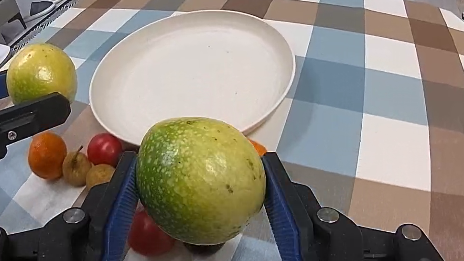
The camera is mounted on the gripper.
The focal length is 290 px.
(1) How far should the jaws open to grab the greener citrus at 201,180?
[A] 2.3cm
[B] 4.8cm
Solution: B
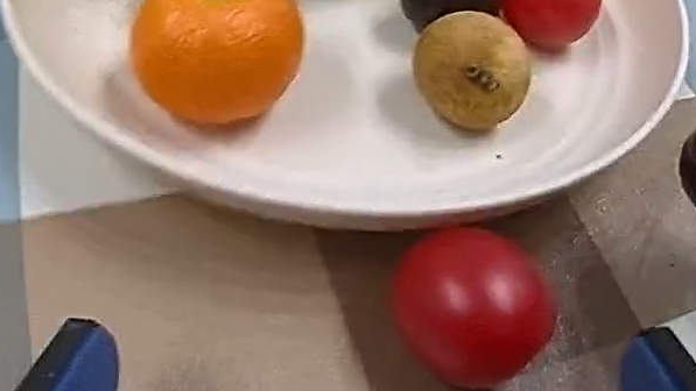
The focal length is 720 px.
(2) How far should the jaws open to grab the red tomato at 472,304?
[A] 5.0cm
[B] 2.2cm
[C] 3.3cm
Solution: C
